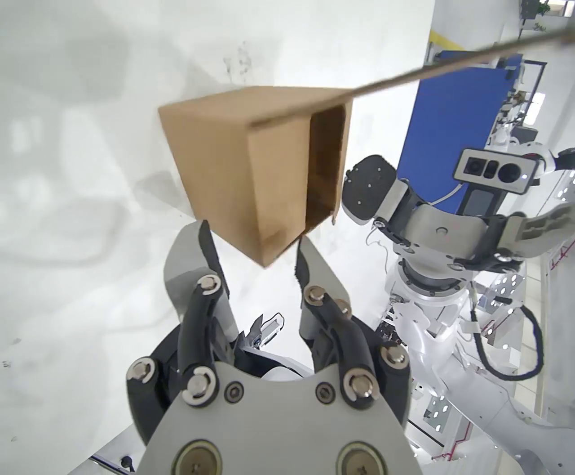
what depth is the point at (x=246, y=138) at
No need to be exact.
About 0.08 m.
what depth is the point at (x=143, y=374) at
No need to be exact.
About 0.06 m.
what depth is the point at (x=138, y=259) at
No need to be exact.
About 0.15 m.
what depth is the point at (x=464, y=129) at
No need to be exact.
About 0.73 m.
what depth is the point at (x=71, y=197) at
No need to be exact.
About 0.11 m.
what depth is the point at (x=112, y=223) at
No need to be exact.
About 0.13 m.
